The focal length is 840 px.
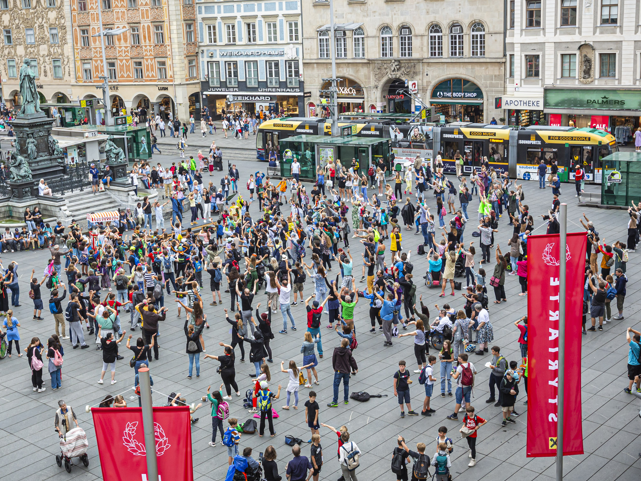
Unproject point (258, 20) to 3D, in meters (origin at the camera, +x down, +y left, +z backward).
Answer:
(-16.85, 4.73, -64.56)

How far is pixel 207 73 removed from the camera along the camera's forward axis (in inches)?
2712

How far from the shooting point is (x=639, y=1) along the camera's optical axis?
46965 millimetres

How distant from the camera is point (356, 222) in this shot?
113 feet

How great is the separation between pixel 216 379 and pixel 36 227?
714 inches

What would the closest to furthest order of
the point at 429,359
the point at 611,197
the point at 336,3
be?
the point at 429,359, the point at 611,197, the point at 336,3

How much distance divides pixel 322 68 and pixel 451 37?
35.0 feet

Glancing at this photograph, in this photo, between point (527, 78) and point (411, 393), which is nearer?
point (411, 393)

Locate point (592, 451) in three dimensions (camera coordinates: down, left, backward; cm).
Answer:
(415, -535, -1684)

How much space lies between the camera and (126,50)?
69.5 meters

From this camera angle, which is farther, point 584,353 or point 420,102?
point 420,102

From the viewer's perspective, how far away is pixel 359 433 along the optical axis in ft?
58.2

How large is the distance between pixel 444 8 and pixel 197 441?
43.6 m

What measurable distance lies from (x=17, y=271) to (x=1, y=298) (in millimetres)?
5366

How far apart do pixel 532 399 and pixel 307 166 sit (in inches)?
1388

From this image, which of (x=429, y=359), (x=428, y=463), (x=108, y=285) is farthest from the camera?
(x=108, y=285)

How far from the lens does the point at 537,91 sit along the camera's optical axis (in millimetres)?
52102

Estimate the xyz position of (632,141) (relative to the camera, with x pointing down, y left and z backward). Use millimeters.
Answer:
(-5722, -17948, -49452)

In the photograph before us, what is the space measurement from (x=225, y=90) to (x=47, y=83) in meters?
18.4

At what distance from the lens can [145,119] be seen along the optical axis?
6860cm

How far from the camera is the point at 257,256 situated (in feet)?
87.9

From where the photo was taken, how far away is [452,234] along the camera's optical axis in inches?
1126
